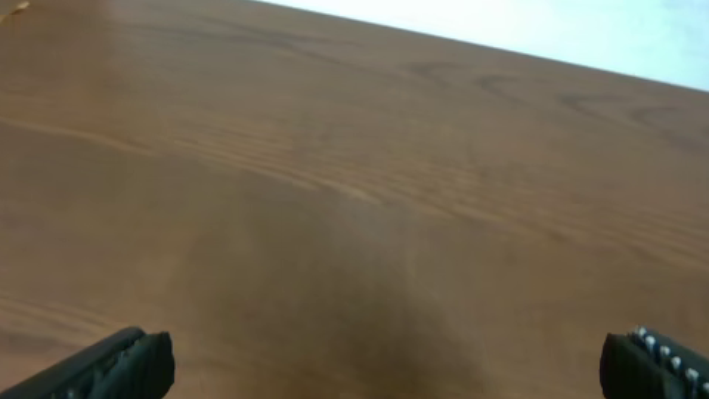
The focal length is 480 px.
Roughly how far is pixel (653, 358) from pixel (53, 275) in the actual scene?
1) 188.0 cm 2) 88.0 cm 3) 41.2 cm 4) 19.3 cm
=> 3)
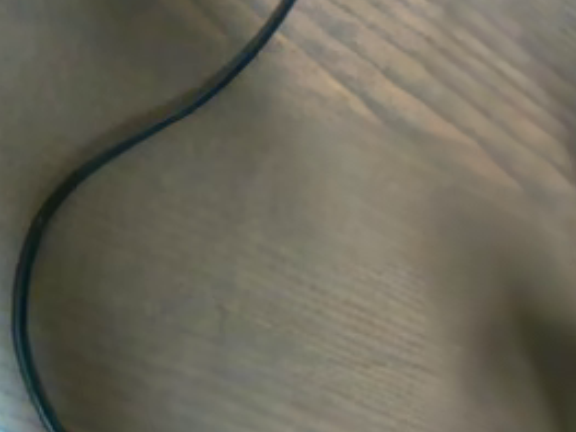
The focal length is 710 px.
Roughly how far is pixel (7, 130) from pixel (88, 20) in the actual scene?
1) 5.4 cm 2) 2.9 cm
=> 1)
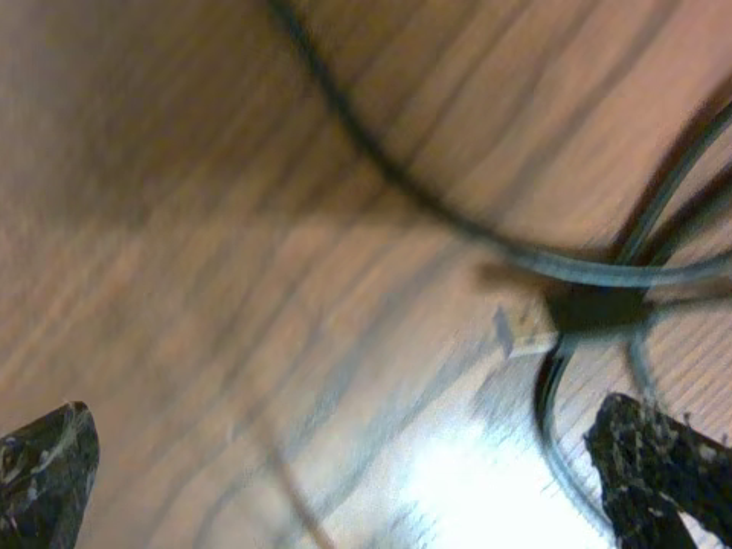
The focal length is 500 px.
Roughly how far is pixel (276, 435) from pixel (349, 253) in the actual scene?
1) 6.1 cm 2) 13.2 cm 3) 2.8 cm 4) 1.3 cm
=> 1)
